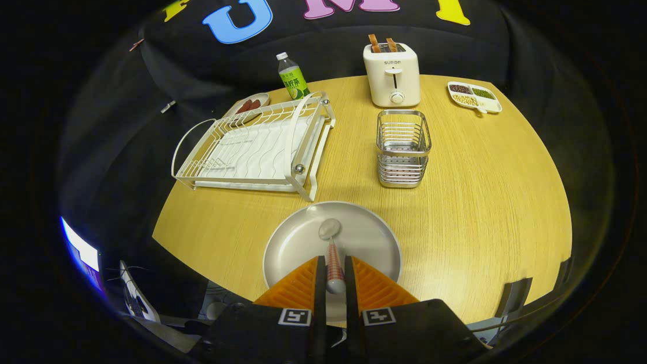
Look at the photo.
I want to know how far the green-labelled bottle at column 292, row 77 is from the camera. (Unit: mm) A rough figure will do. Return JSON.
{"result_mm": 445}
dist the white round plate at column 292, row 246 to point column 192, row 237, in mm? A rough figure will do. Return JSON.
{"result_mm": 305}
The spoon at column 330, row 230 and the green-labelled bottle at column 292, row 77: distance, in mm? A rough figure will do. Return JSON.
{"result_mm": 458}
